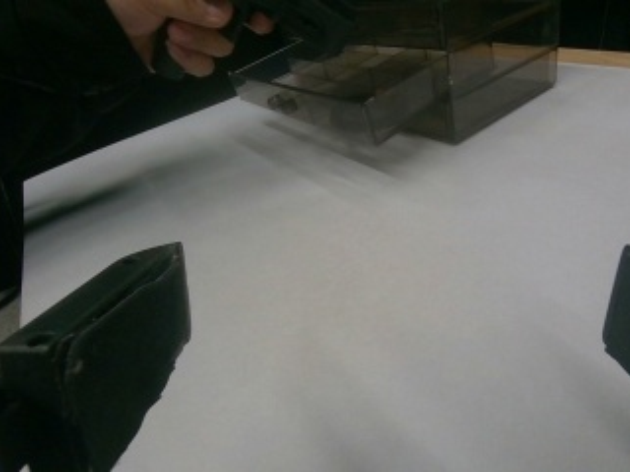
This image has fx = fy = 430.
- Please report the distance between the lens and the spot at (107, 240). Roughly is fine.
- Roughly 35 centimetres.
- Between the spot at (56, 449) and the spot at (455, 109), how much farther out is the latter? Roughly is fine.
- Roughly 24 centimetres.
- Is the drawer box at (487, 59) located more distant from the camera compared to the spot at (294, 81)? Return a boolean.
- False
